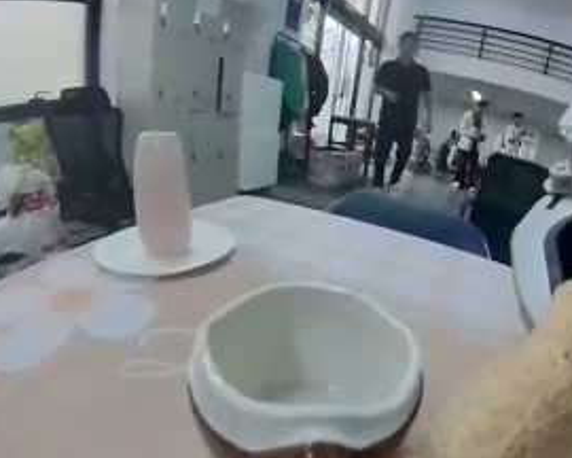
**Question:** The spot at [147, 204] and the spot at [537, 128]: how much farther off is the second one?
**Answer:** Around 360.8cm, I think.

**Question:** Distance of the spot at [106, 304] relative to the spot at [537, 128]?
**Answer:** That's roughly 545.0cm.

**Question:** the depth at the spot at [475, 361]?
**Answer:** Roughly 20.5cm from the viewpoint.

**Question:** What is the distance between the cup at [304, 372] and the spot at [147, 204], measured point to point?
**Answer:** ~25.9cm

